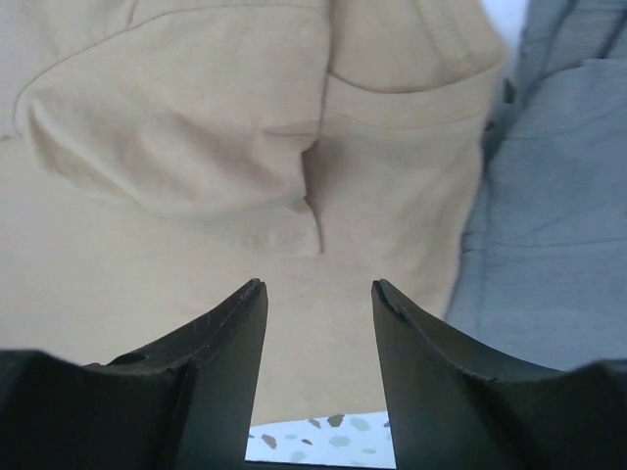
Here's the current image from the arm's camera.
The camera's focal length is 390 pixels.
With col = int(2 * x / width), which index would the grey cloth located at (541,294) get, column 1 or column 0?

column 1

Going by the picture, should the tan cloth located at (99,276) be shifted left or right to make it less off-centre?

right

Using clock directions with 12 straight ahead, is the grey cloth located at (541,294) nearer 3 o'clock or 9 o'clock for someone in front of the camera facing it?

9 o'clock

